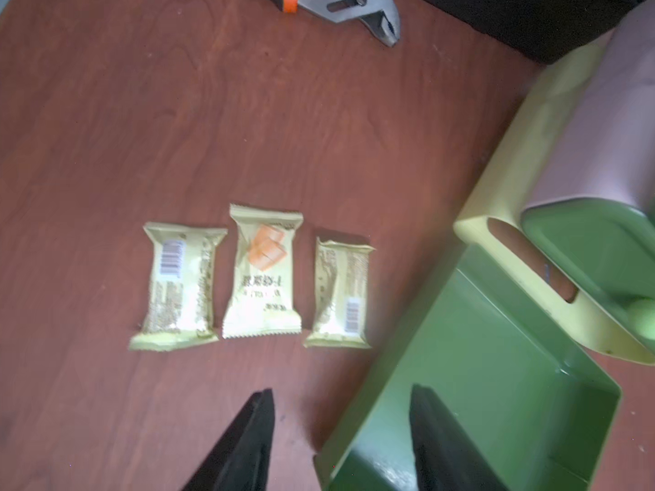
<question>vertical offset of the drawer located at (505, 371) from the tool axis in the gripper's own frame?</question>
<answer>Move the gripper 16.0 centimeters down.</answer>
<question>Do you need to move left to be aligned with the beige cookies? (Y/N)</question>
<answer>Y</answer>
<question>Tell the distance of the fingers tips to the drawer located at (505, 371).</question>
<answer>25.7 centimeters.</answer>
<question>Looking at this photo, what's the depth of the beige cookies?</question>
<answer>The beige cookies sit about 22.8 centimeters away.</answer>
